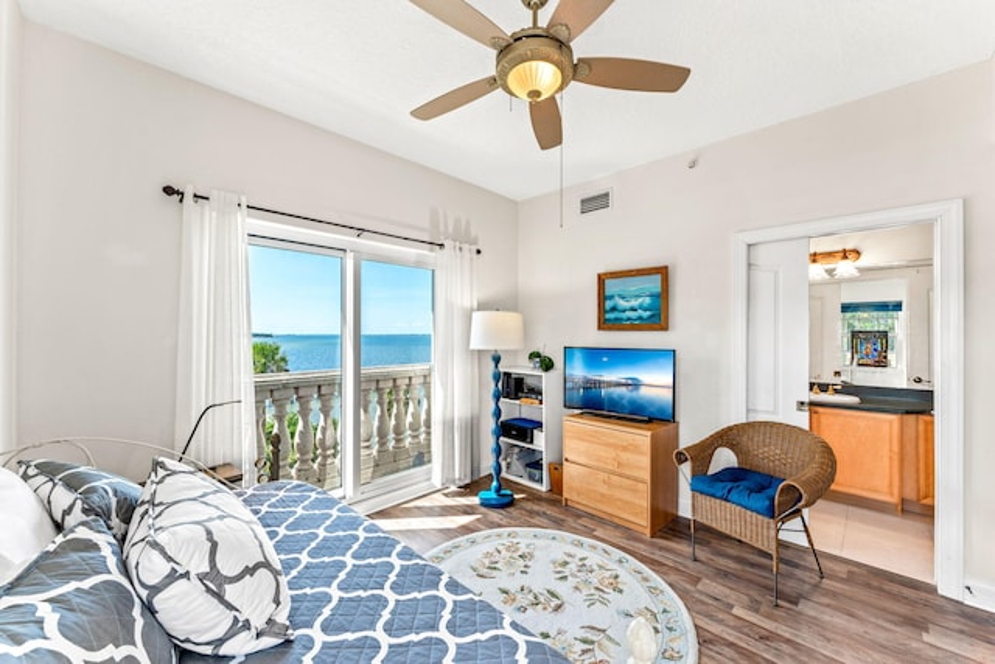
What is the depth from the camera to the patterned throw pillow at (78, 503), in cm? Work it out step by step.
Edges: (17, 471), (139, 499)
Physical span across the view ~ 35.9 cm
Span in pixels = sqrt((139 - 17)**2 + (499 - 471)**2) = 125 px
Focal length ~ 420 px
Distance from the camera = focal length * physical span / span in pixels = 420 * 35.9 / 125 = 120.6 cm
